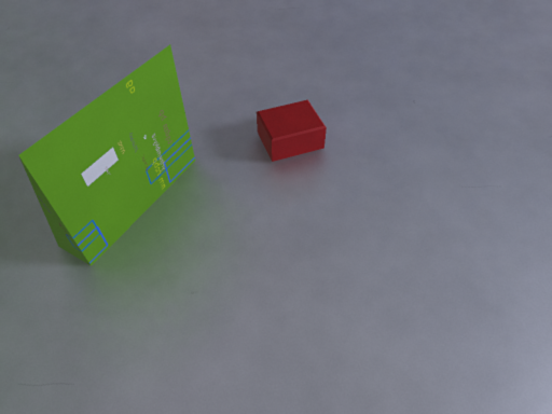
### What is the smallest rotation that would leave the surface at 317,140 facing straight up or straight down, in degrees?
90

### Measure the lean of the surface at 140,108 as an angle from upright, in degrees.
0

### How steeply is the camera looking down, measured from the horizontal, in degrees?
51

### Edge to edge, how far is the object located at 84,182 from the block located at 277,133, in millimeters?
51

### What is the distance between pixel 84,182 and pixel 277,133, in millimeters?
128

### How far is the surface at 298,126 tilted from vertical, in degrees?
89

